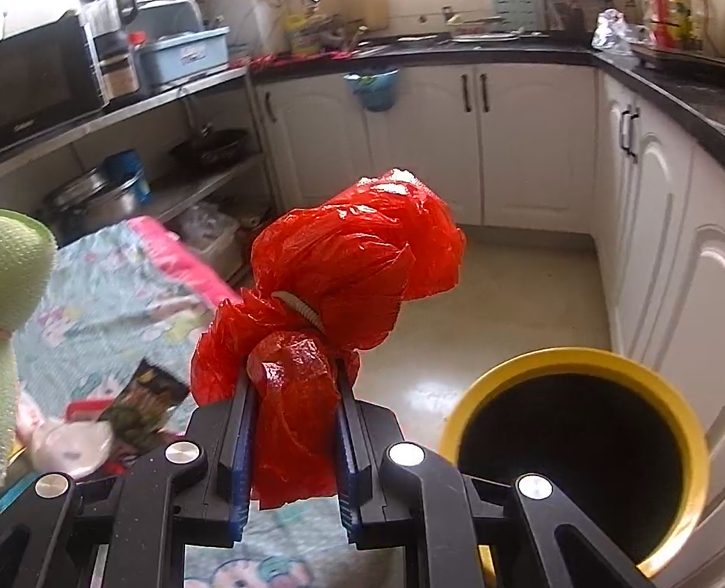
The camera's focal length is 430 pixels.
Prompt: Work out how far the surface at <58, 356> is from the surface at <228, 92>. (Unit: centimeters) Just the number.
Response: 143

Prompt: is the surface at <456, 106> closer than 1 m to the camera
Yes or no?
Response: No

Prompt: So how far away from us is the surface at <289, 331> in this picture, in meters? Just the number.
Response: 0.11

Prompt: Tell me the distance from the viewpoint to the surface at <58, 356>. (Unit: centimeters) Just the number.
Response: 43

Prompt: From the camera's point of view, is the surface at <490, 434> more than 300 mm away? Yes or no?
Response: Yes

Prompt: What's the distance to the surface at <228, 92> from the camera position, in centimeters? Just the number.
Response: 152

